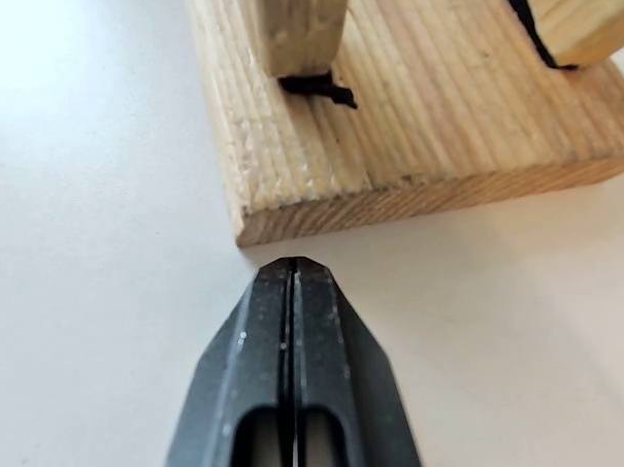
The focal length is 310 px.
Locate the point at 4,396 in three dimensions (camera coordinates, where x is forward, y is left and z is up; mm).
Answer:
(72, 76, -40)

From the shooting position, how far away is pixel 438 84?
0.340 ft

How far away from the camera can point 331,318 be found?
6.5cm

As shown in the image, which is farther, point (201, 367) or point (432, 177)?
point (432, 177)

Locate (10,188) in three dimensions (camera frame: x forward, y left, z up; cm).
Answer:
(9.0, 8.9, 1.3)

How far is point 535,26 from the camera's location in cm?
11.6

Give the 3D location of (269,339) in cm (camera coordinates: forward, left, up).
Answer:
(6.0, 0.8, -2.1)

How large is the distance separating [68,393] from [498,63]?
0.535 feet

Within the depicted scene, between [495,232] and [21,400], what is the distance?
150 mm

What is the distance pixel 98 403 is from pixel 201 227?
53mm

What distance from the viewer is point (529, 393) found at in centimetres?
9.9

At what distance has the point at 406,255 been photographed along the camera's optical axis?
105 mm

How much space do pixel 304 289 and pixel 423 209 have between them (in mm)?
54

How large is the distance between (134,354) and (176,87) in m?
0.09

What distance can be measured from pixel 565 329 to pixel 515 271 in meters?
0.03

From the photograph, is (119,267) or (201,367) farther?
(119,267)

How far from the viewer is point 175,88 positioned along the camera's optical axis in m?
0.11

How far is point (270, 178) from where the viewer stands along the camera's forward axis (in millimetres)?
82

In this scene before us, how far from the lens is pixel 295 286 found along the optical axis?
3.12 inches

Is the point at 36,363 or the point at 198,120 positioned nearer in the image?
the point at 36,363

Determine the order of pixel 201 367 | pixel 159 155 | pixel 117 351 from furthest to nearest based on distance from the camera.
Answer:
pixel 159 155 > pixel 117 351 > pixel 201 367

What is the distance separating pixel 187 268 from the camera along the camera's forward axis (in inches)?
3.58

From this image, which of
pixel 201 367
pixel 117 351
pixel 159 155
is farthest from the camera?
pixel 159 155
